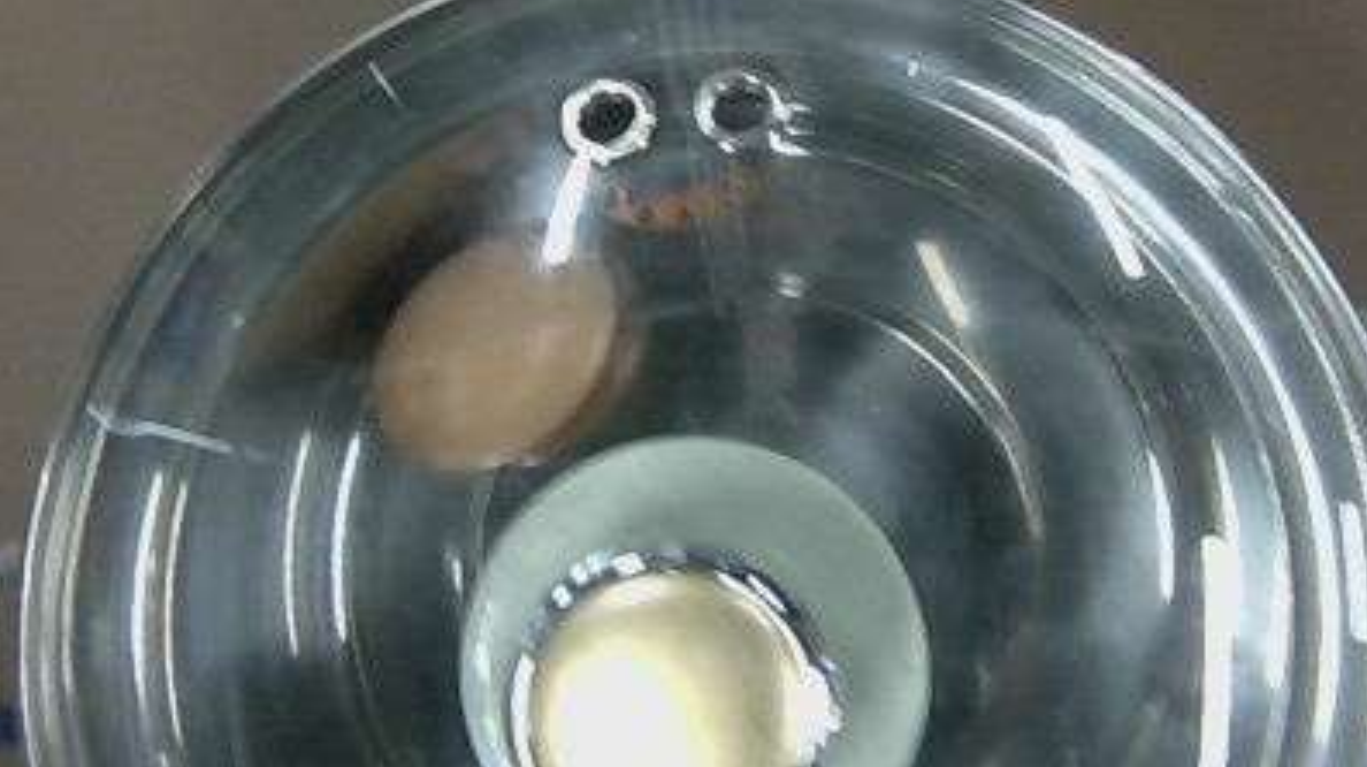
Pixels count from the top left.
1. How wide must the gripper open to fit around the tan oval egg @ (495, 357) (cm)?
4.5 centimeters
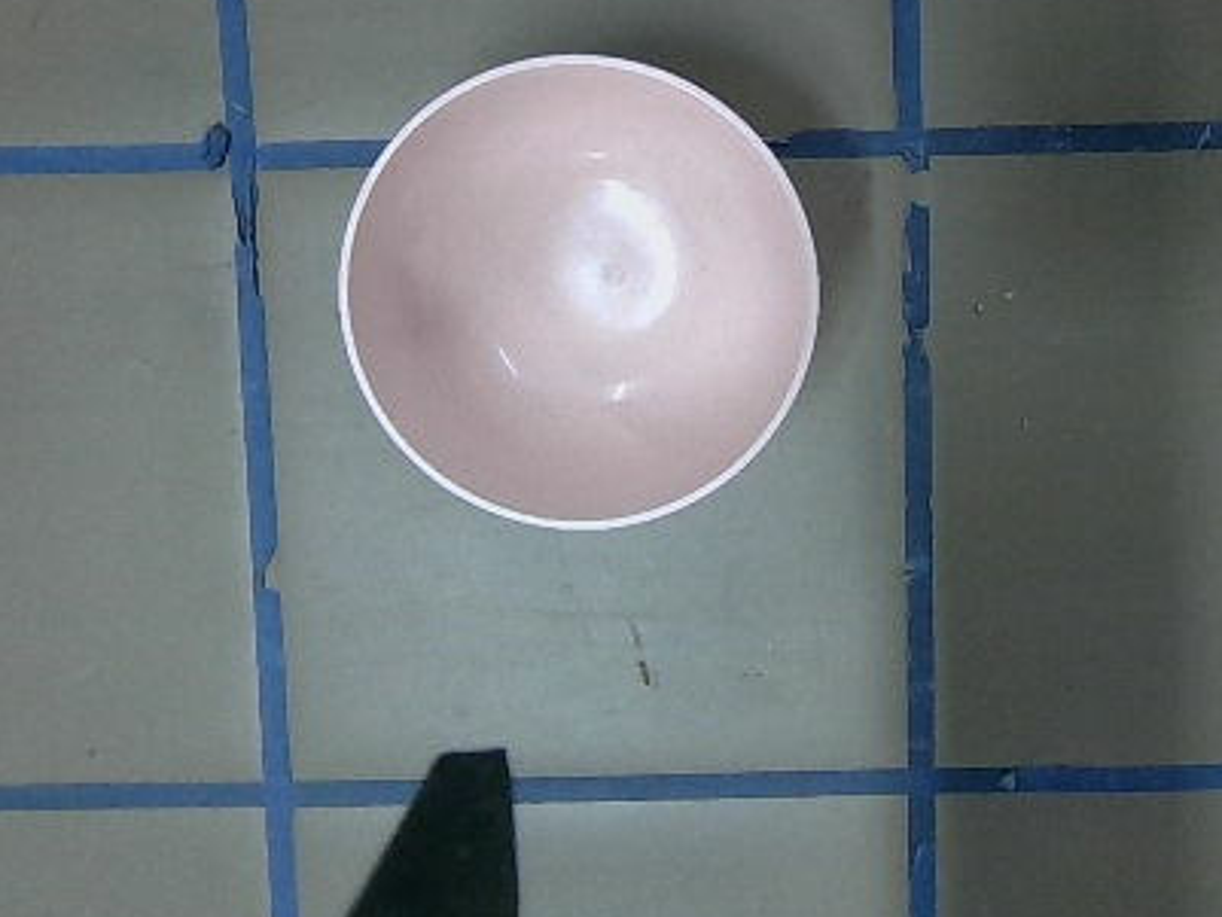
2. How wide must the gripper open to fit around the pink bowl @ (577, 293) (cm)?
14.6 centimeters
